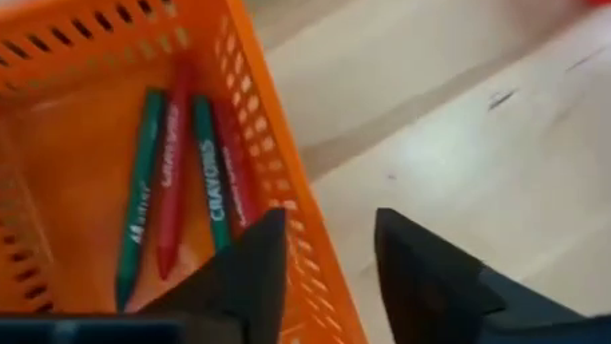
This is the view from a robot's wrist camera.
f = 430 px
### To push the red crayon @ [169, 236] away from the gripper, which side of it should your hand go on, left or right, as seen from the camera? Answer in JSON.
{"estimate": "right"}

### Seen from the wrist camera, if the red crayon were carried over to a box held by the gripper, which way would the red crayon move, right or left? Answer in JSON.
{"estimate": "right"}

